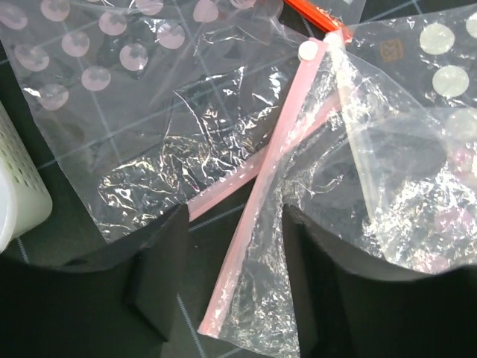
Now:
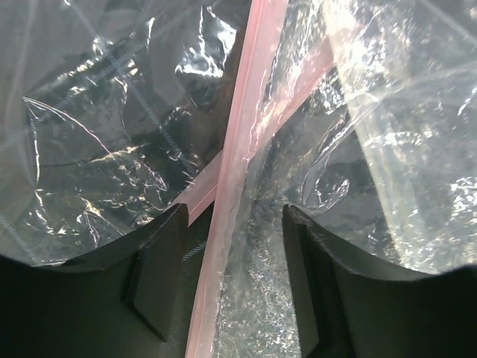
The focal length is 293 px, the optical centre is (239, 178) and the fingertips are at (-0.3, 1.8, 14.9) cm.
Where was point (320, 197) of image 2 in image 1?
[324, 181]
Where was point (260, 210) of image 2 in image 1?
[285, 187]
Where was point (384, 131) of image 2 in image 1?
[367, 145]
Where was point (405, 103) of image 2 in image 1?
[382, 132]
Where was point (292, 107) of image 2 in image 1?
[313, 124]
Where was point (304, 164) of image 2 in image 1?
[318, 159]
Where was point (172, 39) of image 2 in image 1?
[253, 78]
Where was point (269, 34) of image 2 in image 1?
[306, 83]
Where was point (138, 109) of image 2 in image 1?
[222, 113]
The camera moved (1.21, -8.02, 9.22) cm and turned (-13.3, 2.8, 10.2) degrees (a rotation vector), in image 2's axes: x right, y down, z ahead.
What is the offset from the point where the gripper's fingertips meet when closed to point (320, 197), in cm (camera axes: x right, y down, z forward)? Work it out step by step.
Same point in image 1: (324, 181)
Lens distortion: small
Without the rotation = (324, 181) rotated by (13.3, -2.8, -10.2) degrees = (304, 98)
Disparity in y = 98 − 197 = -99 px
Pixels from centre = 98 − 178 = -80 px
Depth = (focal length × move down − pixels from centre × move ahead) ÷ disparity = (293 × (-8.02) − (-80) × 9.22) ÷ (-99) = (-2349.86 − (-737.6)) ÷ (-99) = -1612.26 ÷ (-99) = 16.3 cm
Right of the camera = (x − centre x) × depth ÷ focal length = (320 − 239) × 16.3 ÷ 293 = 4.5 cm
Down from the camera = (y − centre y) × depth ÷ focal length = (197 − 178) × 16.3 ÷ 293 = 1.1 cm
Offset = (right, down, depth) − fingertips = (4.5, 1.1, 16.3) − (-0.3, 1.8, 14.9) = (4.8, -0.7, 1.4) cm
Between the fingers? maybe
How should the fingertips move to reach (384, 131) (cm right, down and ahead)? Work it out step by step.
Same point in image 1: (367, 145)
Lens distortion: small
Without the rotation = (367, 145) rotated by (13.3, -2.8, -10.2) degrees = (344, 52)
Disparity in y = 52 − 131 = -79 px
Pixels from centre = 52 − 178 = -126 px
Depth = (focal length × move down − pixels from centre × move ahead) ÷ disparity = (293 × (-8.02) − (-126) × 9.22) ÷ (-79) = (-2349.86 − (-1161.72)) ÷ (-79) = -1188.14 ÷ (-79) = 15.0 cm
Right of the camera = (x − centre x) × depth ÷ focal length = (384 − 239) × 15.0 ÷ 293 = 7.4 cm
Down from the camera = (y − centre y) × depth ÷ focal length = (131 − 178) × 15.0 ÷ 293 = -2.4 cm
Offset = (right, down, depth) − fingertips = (7.4, -2.4, 15.0) − (-0.3, 1.8, 14.9) = (7.7, -4.2, 0.1) cm
Between the fingers? no
